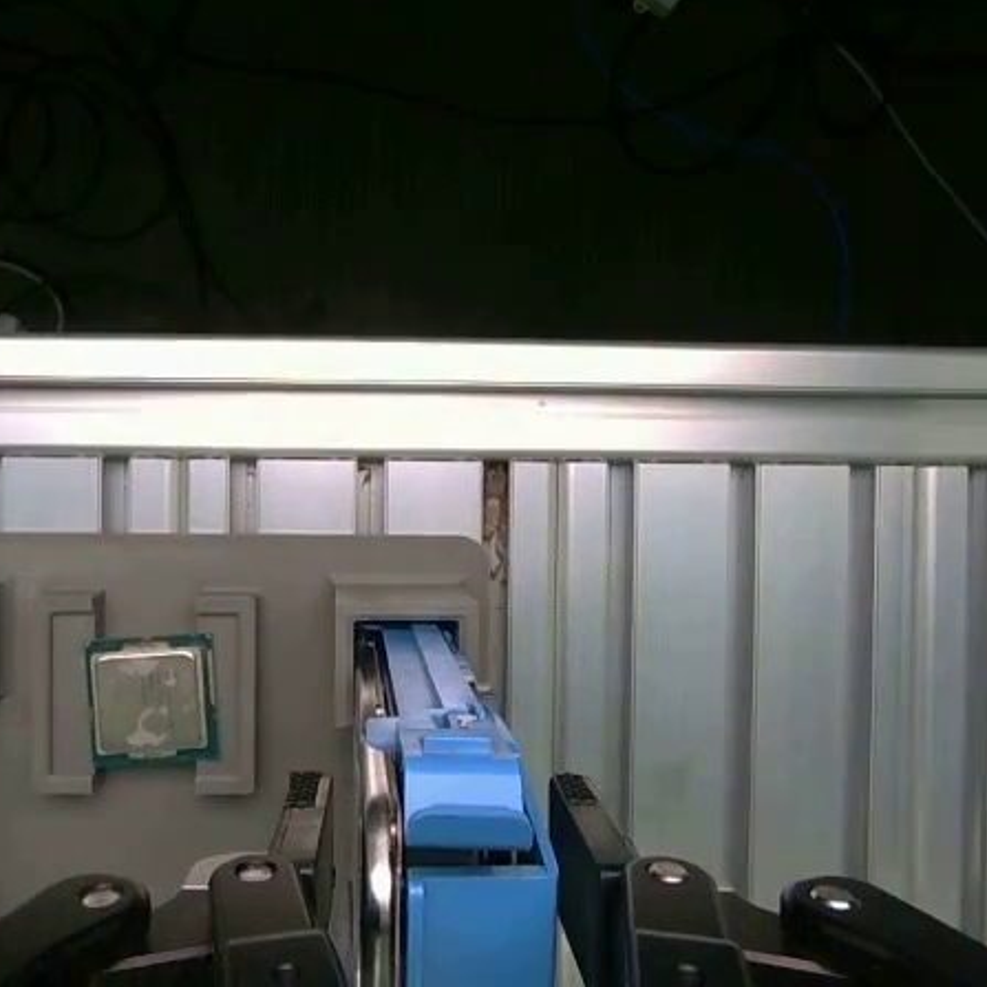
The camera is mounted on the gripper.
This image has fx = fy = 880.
From the look of it, the slatted aluminium table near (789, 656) is 11 inches from the camera.
The disk lies at roughly 5 inches from the camera.
From where the picture was taken, the processor chip is about 10 inches away.
distance from the slatted aluminium table to the grey holder tray near (281, 570) is roughly 7 inches
